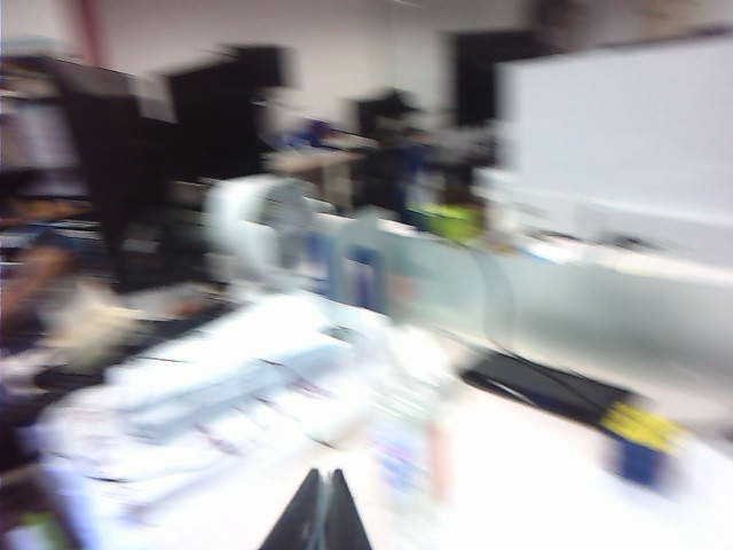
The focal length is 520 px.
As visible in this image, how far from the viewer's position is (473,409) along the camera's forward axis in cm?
73.8

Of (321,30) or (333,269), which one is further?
(321,30)

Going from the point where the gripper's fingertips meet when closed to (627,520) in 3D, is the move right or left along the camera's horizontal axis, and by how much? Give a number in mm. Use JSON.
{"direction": "right", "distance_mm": 264}

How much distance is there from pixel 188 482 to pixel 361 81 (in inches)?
165.60

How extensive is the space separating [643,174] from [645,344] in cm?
27.0

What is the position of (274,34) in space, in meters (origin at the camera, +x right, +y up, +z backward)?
(-0.725, 1.752, -3.847)

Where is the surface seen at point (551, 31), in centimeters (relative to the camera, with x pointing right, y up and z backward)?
(131.1, 177.6, -384.7)

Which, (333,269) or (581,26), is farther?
(581,26)

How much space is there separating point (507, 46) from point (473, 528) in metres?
3.863

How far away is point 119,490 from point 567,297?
67.4cm

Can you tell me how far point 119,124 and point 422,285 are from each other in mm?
752

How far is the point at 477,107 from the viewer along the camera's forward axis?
3.764 meters

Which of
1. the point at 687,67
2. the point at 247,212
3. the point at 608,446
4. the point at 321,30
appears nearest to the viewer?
the point at 608,446

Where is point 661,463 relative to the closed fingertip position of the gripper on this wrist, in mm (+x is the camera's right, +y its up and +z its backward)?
(306, -158, -443)

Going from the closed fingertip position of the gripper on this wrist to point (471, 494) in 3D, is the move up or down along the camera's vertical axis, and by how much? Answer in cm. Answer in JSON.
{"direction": "down", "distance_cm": 21.0}

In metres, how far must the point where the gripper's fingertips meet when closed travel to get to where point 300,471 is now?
0.607

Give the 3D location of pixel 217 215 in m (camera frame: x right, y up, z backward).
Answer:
(-0.329, 0.121, -1.100)

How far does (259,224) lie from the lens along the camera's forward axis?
1050 mm

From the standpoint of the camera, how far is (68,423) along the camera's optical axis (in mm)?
771

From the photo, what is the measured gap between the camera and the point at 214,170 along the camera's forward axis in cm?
169.6

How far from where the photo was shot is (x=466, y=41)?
379.3 cm

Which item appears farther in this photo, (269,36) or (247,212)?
(269,36)

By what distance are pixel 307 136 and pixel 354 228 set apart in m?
3.239

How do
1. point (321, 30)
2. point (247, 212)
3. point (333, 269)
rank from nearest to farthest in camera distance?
point (333, 269)
point (247, 212)
point (321, 30)

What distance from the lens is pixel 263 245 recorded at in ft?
3.431

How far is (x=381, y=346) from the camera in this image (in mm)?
818

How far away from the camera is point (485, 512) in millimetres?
558
